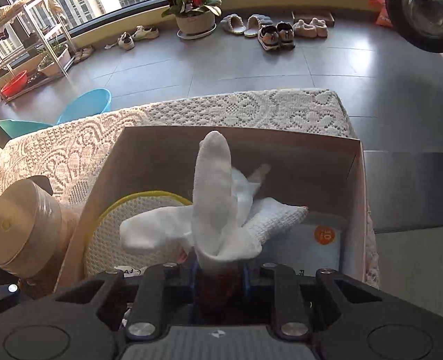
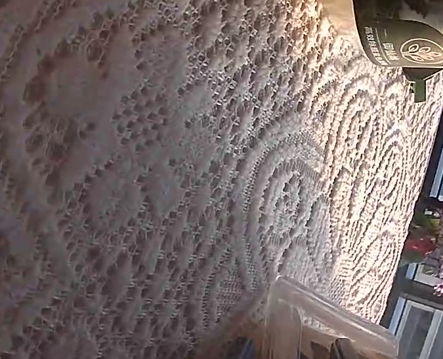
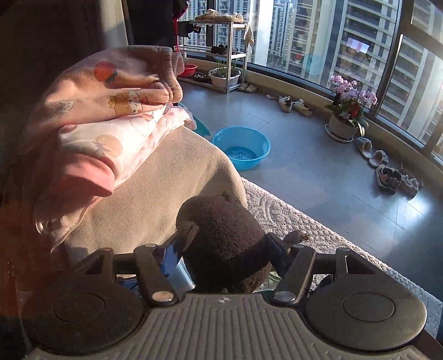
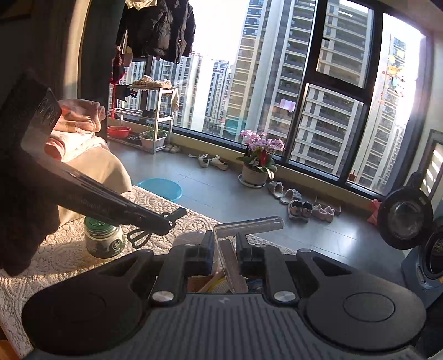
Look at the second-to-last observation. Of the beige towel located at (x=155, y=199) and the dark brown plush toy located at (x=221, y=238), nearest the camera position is the dark brown plush toy.
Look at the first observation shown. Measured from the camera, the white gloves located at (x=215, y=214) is eleven centimetres away.
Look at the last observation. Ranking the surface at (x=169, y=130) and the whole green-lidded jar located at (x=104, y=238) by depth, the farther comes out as the surface at (x=169, y=130).
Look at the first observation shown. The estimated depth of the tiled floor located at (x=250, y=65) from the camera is one hundred thirty centimetres.
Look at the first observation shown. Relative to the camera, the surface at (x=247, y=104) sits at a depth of thirty centimetres.
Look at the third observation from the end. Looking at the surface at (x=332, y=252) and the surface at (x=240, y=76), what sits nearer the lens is the surface at (x=240, y=76).
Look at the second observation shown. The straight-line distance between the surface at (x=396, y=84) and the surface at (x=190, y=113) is twenty centimetres.
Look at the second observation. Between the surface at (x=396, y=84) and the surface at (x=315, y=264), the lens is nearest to the surface at (x=315, y=264).
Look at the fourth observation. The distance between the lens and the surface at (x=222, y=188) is one hundred eighty-nine centimetres.
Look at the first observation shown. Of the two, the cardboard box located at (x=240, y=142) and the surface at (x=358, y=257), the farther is the cardboard box located at (x=240, y=142).
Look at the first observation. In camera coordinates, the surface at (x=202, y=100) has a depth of thirty-two centimetres.
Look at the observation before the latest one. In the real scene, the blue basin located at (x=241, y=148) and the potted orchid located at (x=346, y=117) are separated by ninety-two centimetres, point to point.
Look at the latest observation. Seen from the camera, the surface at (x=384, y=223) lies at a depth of one hundred twenty-four centimetres.
